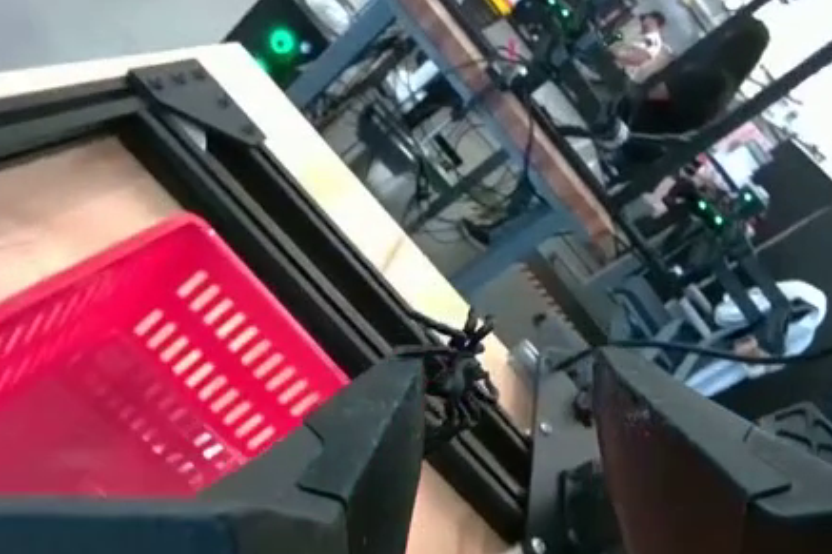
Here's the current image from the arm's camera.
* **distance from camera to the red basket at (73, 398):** 212 mm
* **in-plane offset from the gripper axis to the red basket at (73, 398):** 144 mm left, 59 mm down
